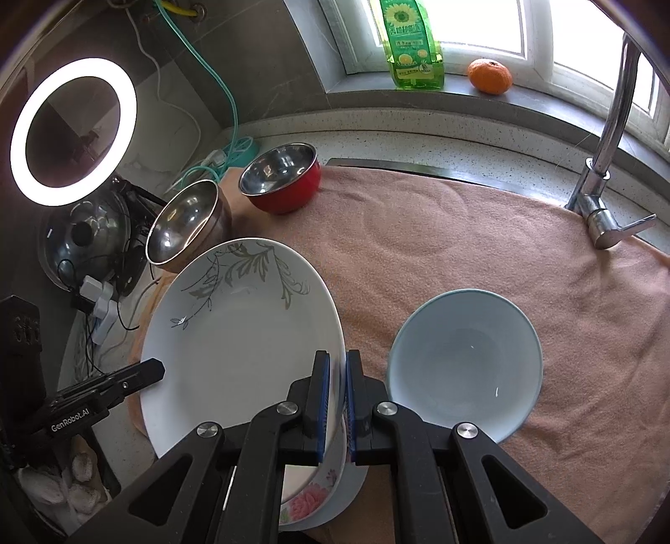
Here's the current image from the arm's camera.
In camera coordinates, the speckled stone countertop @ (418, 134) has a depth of 38.4 cm.
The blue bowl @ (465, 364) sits 17.2 cm from the camera.
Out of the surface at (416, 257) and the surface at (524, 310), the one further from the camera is the surface at (416, 257).
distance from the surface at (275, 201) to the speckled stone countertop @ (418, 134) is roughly 29.5 cm
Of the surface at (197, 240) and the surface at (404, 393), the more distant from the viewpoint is the surface at (197, 240).
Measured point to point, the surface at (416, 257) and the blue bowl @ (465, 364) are 11.8 cm apart.
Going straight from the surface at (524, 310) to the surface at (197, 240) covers 35.4 cm.
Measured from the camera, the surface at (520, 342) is 14.5 cm away.
